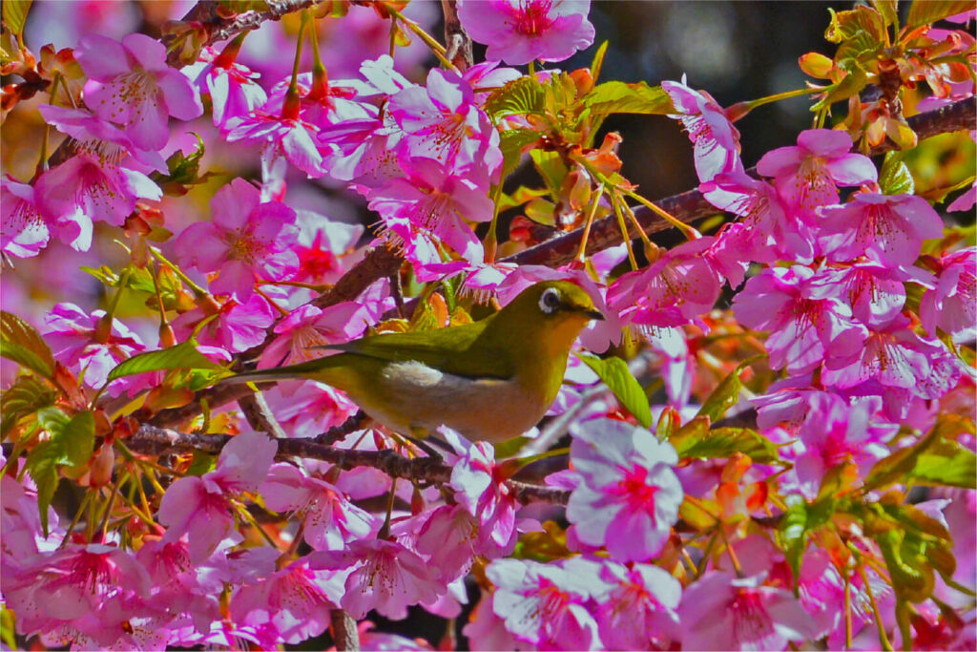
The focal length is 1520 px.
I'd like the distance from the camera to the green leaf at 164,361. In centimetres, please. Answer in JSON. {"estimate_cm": 38.4}
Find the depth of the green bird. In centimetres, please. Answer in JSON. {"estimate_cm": 43.5}
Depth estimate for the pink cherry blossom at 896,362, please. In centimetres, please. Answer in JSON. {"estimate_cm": 43.2}
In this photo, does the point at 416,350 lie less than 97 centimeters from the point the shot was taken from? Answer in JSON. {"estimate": true}
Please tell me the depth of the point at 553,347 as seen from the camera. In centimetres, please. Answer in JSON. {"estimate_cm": 43.6}
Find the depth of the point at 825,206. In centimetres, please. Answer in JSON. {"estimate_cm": 41.4}
